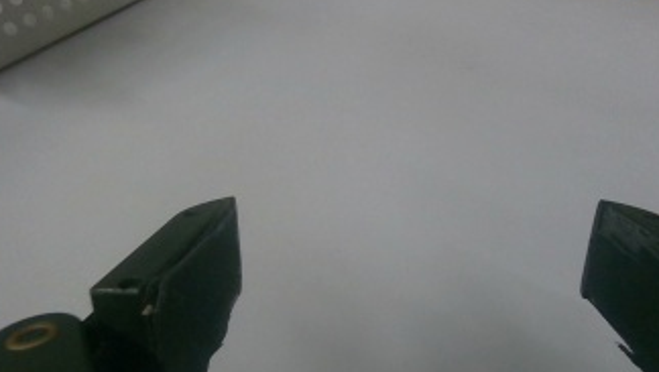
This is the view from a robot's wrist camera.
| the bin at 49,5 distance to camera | 35.7 centimeters |
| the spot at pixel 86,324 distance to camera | 6.7 centimeters |
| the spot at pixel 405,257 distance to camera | 18.4 centimeters |
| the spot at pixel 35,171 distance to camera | 26.3 centimeters |
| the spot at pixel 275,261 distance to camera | 19.2 centimeters |
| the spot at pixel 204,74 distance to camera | 31.2 centimeters |
